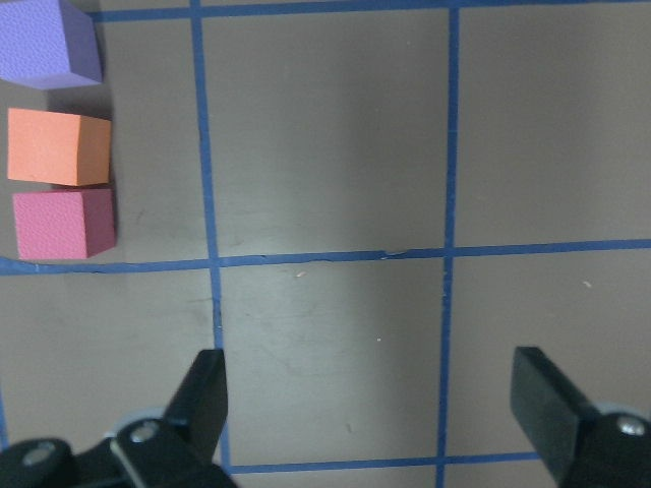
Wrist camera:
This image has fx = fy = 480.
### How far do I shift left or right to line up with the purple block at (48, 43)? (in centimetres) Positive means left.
+25.0

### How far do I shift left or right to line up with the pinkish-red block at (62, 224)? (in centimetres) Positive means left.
+25.8

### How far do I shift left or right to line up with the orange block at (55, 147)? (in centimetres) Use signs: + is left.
+25.6

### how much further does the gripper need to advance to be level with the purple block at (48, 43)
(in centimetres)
25.8

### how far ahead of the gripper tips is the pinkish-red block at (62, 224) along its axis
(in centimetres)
26.1

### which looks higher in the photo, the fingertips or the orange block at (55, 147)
the orange block at (55, 147)

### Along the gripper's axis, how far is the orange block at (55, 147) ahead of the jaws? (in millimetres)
261

